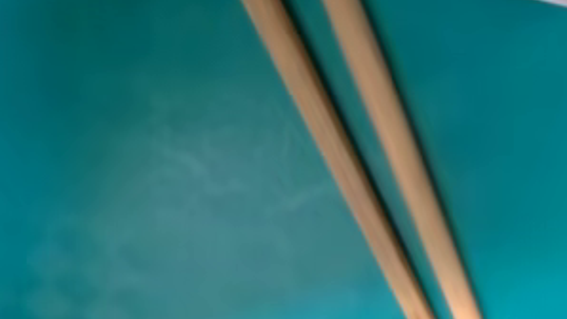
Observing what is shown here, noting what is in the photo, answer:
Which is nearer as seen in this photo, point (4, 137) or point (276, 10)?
point (276, 10)

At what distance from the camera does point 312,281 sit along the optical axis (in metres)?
0.173

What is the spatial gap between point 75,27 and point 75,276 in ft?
0.246

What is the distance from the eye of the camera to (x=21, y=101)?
0.149m

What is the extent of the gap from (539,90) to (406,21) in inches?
1.38

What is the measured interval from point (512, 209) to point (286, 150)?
0.060m

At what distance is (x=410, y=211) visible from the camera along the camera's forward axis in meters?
0.159

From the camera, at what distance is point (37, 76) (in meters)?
0.146

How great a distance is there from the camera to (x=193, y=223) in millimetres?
165

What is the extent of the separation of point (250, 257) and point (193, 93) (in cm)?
5.0

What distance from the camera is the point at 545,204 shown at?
156mm

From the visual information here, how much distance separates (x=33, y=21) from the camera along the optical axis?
139 mm

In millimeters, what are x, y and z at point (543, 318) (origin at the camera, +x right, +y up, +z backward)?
(74, -46, -175)

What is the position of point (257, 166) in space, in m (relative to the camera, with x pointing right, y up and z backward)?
(-0.006, -0.002, -0.154)

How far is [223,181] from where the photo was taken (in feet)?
0.516

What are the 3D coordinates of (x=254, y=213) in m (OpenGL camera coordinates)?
(-0.008, -0.014, -0.162)

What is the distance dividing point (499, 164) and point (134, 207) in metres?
0.094

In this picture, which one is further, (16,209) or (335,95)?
(16,209)

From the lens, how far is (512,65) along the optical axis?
0.139 m

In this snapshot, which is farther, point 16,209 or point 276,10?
point 16,209

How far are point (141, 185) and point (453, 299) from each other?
0.298 feet
